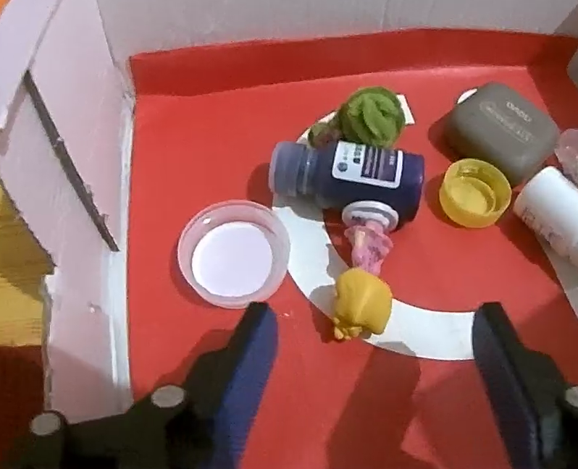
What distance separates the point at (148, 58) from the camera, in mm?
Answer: 198 millimeters
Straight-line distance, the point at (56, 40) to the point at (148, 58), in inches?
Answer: 3.2 inches
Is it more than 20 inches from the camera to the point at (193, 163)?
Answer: no
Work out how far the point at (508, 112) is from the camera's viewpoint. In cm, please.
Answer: 18.5 centimeters
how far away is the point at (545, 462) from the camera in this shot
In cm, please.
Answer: 6.1 centimeters
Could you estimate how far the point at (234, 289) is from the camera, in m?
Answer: 0.160 meters
